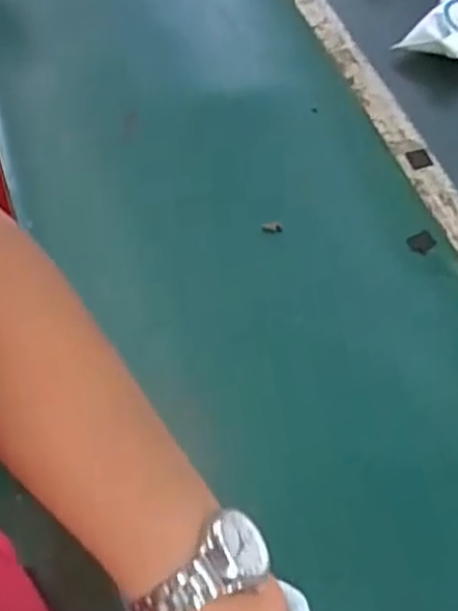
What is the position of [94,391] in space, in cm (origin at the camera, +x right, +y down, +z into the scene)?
(-5.5, 3.5, 30.7)

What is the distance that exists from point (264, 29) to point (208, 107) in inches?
5.07

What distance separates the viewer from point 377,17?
103.4 cm

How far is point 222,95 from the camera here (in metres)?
0.803

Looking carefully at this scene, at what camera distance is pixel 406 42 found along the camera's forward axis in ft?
2.489

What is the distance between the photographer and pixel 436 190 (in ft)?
2.224

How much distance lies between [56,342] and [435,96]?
0.593 metres

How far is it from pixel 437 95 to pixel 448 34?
0.062 m

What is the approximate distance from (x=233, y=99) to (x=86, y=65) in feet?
0.771

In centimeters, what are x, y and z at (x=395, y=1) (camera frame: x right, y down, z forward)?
(23.1, -42.3, 101.4)

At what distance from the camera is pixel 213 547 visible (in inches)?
11.25

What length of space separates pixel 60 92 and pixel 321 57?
0.342m

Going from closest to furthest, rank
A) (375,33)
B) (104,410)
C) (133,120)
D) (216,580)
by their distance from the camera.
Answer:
(216,580) → (104,410) → (133,120) → (375,33)

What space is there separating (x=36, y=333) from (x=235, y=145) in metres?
0.551

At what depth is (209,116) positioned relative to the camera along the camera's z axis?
813 mm

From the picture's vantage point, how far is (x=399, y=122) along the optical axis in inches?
28.12

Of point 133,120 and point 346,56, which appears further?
point 133,120

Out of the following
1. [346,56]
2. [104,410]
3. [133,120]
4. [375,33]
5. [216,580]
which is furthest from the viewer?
[375,33]

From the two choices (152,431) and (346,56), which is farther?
(346,56)

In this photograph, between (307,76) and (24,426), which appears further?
(307,76)

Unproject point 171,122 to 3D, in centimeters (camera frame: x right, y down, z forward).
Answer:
(-6.4, -20.4, 82.2)

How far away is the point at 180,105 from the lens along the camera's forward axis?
81.8cm

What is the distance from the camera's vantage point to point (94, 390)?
30.7 cm
